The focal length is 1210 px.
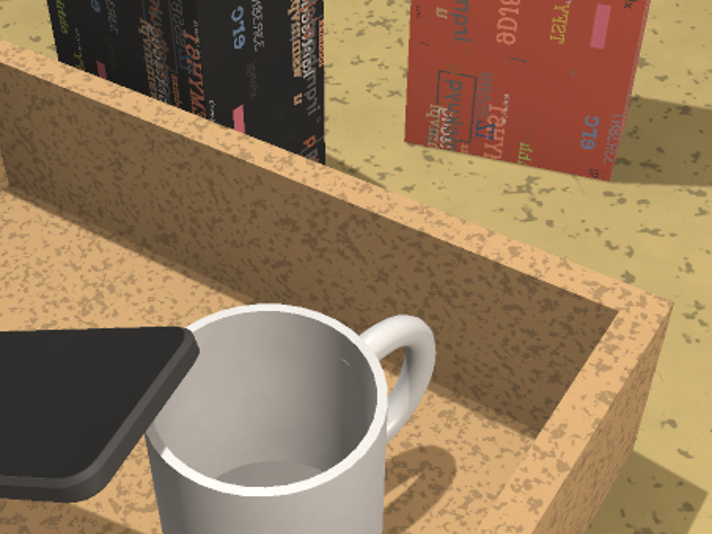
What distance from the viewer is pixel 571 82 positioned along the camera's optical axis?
0.511 metres

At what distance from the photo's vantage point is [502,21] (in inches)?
19.72

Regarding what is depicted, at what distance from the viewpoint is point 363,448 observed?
1.092 feet

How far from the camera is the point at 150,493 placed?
1.366ft

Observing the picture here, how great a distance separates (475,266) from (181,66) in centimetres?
13.5

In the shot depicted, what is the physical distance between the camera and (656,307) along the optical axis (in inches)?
15.10

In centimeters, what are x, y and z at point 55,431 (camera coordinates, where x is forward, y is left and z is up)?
(32.0, 8.1, -4.4)

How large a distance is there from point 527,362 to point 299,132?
14.8 cm

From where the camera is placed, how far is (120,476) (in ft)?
1.382

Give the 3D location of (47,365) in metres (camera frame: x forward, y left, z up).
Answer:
(0.352, 0.091, -0.029)

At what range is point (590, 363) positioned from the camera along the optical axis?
36.7 cm

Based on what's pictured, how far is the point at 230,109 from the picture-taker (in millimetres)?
462
